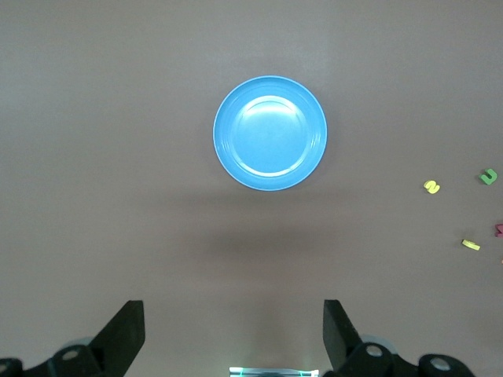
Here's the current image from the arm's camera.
The blue plate — how wide is it in reality?
Answer: I'd put it at 7.7 in.
How far is the blue plate from me, looking through this camera?
Answer: 21.4 in or so.
